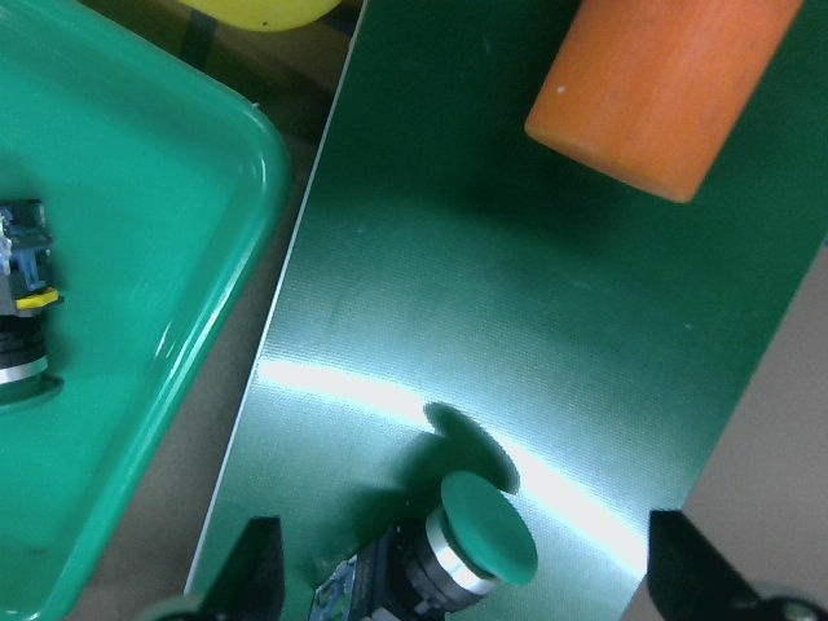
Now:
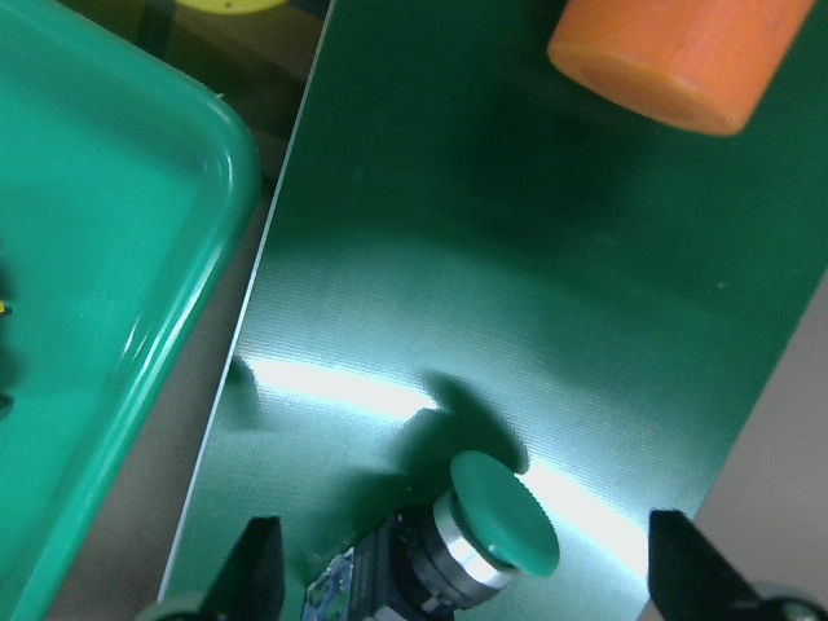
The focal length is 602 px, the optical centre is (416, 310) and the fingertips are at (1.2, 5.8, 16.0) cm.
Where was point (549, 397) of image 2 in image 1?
[535, 421]
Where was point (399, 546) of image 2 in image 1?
[395, 555]
